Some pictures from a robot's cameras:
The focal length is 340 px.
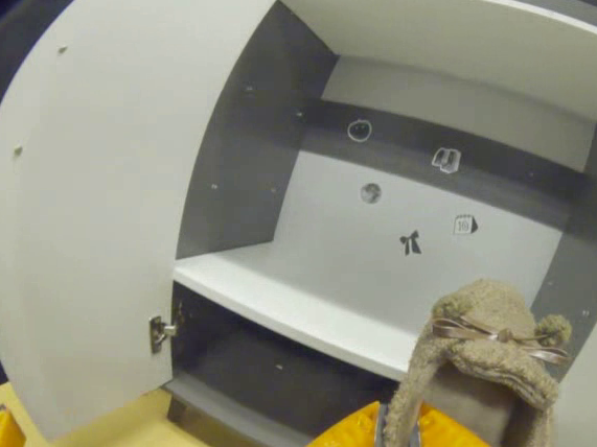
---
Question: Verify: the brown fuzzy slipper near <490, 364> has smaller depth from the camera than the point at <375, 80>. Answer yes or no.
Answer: yes

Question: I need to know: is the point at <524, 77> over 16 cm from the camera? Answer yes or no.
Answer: yes

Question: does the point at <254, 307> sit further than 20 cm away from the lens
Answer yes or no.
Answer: yes

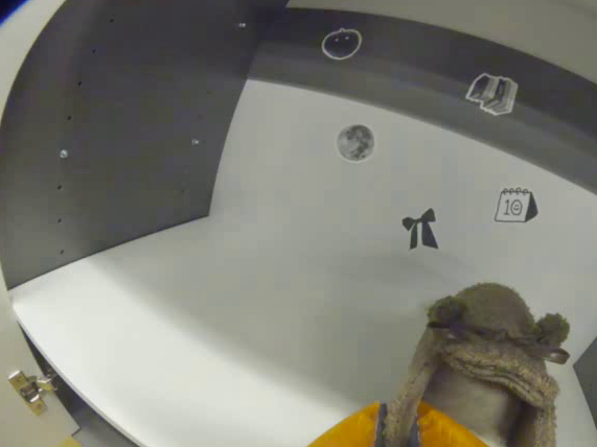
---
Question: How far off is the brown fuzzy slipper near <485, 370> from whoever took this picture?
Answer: 11.2 cm

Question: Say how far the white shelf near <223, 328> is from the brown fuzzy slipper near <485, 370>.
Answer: 18.8 cm

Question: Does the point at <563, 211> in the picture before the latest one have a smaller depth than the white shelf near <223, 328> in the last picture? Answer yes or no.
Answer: no

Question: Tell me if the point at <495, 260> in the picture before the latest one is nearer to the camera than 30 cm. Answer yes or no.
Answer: no

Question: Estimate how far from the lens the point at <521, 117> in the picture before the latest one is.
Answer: 43.9 cm

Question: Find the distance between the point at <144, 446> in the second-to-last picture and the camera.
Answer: 38.9 cm

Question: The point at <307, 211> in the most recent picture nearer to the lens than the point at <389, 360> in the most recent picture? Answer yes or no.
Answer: no

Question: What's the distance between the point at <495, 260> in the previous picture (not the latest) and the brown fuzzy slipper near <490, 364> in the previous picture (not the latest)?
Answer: 42.7 cm

